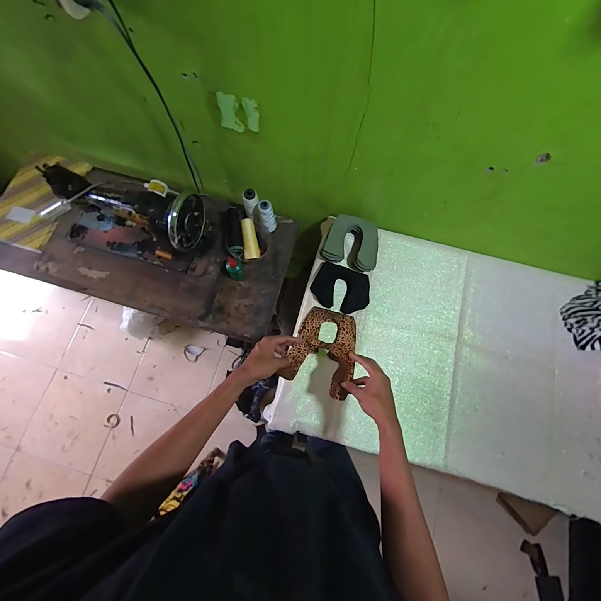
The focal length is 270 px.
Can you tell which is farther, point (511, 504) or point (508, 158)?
point (511, 504)

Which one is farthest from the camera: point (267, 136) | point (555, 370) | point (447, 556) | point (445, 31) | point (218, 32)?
point (447, 556)

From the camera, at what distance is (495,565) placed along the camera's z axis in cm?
120.8

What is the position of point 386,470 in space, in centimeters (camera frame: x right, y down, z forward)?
(14.1, 27.9, 45.2)

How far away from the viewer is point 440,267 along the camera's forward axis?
31.47 inches

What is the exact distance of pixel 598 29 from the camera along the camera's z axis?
12.55 inches

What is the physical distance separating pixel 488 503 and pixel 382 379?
129.1cm

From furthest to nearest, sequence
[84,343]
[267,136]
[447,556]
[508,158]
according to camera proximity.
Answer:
[84,343] > [447,556] > [267,136] > [508,158]

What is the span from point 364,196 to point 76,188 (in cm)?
68.7

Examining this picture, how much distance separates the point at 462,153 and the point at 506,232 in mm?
285

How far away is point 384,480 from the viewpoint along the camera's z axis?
44.9cm

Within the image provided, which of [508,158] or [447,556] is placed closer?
[508,158]

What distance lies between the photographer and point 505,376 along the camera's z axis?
2.384 ft

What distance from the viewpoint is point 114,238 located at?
2.598ft

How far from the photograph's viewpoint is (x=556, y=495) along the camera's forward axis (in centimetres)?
64.9

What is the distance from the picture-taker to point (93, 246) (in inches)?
31.00

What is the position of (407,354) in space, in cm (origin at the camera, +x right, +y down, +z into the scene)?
(28.8, 14.6, 73.8)

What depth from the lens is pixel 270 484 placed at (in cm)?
37.1

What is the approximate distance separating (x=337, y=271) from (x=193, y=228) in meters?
0.39

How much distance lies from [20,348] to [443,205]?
2.11 metres

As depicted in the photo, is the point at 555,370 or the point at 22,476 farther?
the point at 22,476

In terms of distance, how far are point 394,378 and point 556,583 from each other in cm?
139.9

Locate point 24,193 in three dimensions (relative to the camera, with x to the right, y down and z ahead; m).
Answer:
(-0.833, -0.324, 0.831)
